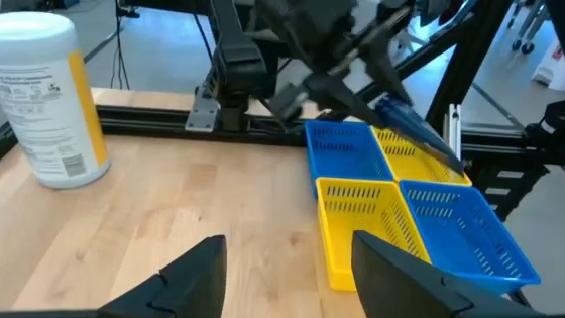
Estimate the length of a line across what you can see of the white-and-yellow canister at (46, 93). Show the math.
Physical size ≈ 10.5 cm
Endpoints: (5, 114), (86, 75)
Size in the image = √((86 - 5)² + (114 - 75)²) = 90 px
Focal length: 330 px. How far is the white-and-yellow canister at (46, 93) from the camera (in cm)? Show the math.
Depth = focal length · physical size / size in the image = 330 · 10.5 / 90 = 38.5 cm
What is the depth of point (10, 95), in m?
0.374
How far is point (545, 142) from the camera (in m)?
0.599
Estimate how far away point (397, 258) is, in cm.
8.2
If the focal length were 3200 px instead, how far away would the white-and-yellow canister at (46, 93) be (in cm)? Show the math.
Depth = focal length · physical size / size in the image = 3200 · 10.5 / 90 = 373.3 cm
